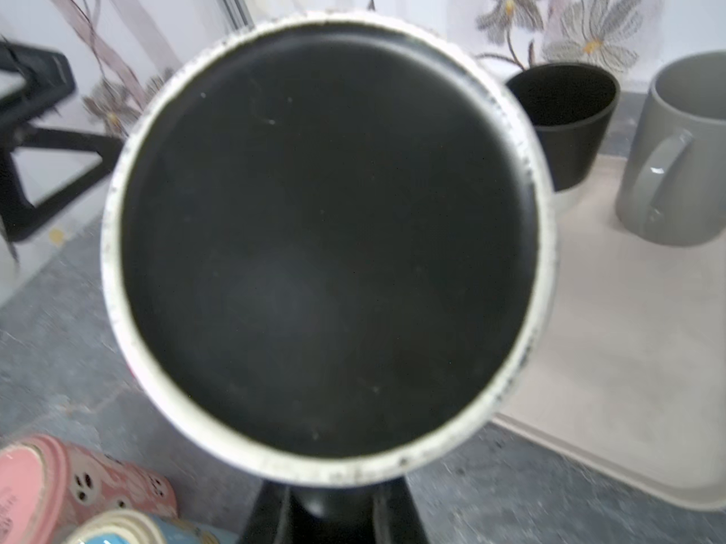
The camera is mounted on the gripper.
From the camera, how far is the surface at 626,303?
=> 31.7 centimetres
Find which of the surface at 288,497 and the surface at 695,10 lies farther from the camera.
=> The surface at 695,10
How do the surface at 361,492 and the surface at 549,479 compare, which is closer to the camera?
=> The surface at 361,492
